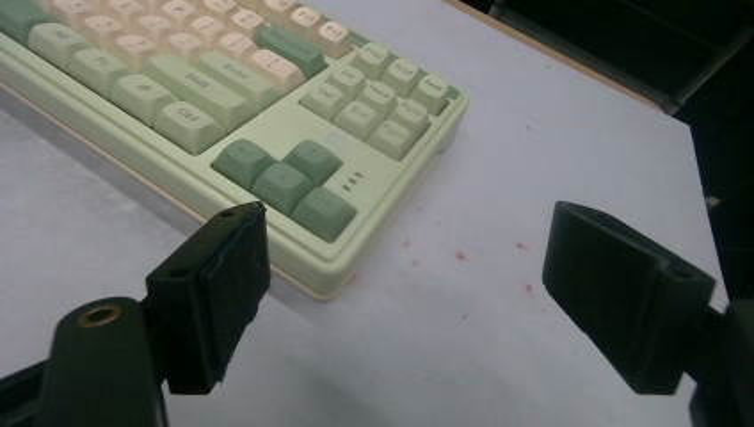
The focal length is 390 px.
Question: If the gripper fingers can only open to 10 millimeters, is the Ctrl key at (184, 123) too wide to fit between them?
Answer: Yes.

Question: How should the Ctrl key at (184, 123) be displaced, using the camera's left/right, up/down and forward/back directions, so that it sits where the keyboard at (248, 104) is? Roughly is fine.
Answer: 19 millimeters right / 13 millimeters up / 19 millimeters forward.

